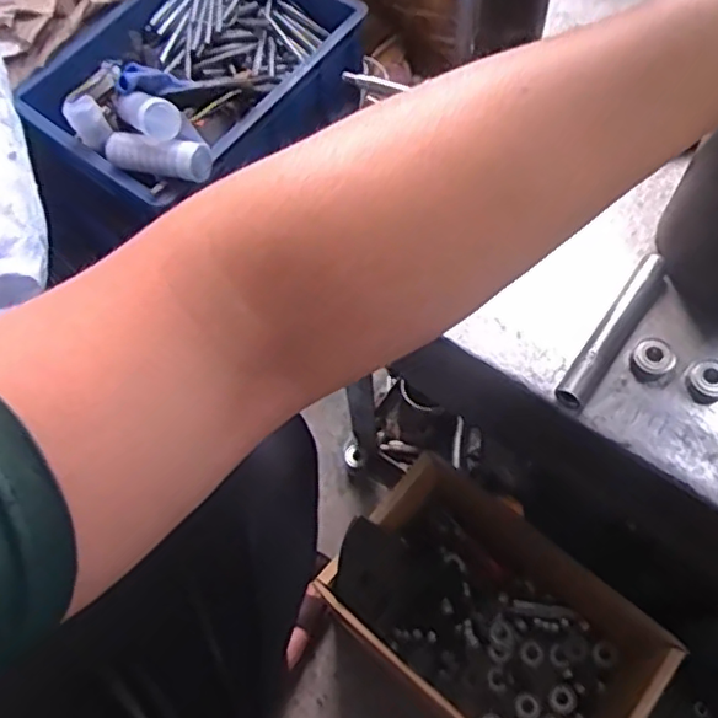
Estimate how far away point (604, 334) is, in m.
0.524
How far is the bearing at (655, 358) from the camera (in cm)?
52.9
